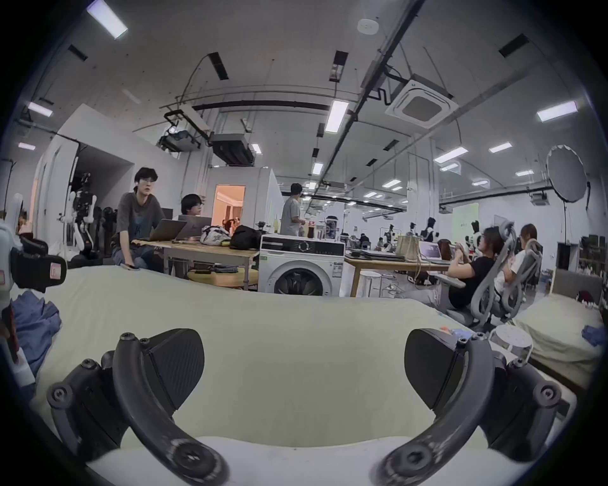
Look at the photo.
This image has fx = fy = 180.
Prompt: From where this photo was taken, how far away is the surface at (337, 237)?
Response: It's roughly 1.321 meters from the lens.

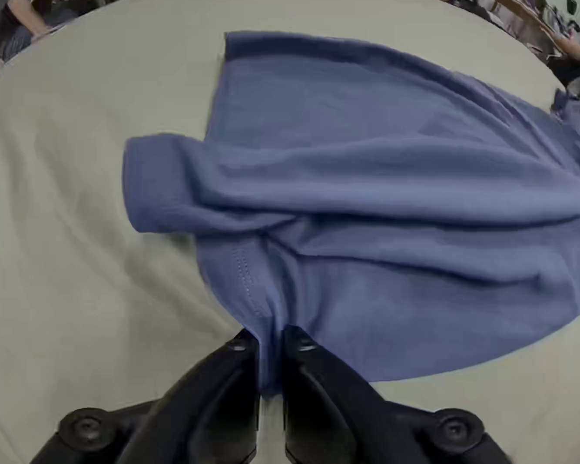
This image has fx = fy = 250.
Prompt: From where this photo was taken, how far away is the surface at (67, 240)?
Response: It's roughly 0.120 meters from the lens.

